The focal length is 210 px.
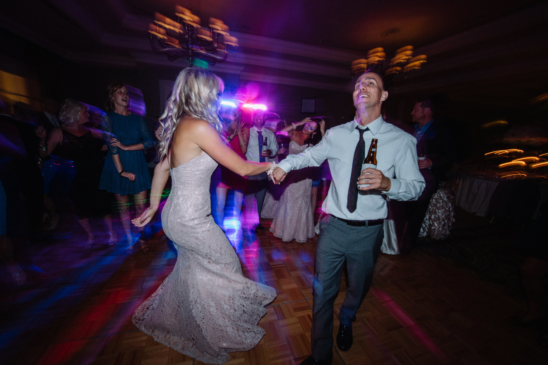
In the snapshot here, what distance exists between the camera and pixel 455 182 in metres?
5.36

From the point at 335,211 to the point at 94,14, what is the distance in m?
5.52

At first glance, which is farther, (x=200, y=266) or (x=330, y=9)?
(x=330, y=9)

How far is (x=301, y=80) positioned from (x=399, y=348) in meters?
6.91

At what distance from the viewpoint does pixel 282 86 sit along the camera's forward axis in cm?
702

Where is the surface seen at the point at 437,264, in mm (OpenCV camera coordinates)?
(2174, 1086, 2828)

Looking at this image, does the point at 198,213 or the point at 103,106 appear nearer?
the point at 198,213

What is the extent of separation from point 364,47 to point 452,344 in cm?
569

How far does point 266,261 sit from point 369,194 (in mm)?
1717

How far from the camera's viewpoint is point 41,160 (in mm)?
2729

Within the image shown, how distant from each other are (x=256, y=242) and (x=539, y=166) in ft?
20.3

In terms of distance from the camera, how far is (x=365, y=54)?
5.47 metres

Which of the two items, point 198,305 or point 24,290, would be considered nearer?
point 198,305

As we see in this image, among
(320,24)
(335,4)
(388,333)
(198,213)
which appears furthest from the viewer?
(320,24)

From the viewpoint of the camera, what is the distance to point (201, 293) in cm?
145

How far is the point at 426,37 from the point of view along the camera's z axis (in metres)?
4.48

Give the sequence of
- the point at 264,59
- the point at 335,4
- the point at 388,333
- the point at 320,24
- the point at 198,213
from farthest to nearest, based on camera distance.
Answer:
the point at 264,59 → the point at 320,24 → the point at 335,4 → the point at 388,333 → the point at 198,213

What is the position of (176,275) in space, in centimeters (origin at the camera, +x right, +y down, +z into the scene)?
(-72, 68, 157)

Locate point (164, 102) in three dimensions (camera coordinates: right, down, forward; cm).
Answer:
(-328, -241, 641)

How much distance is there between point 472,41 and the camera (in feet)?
13.5

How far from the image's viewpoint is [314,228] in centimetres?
345

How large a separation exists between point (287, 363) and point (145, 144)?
2.66 metres

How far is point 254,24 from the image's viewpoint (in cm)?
433
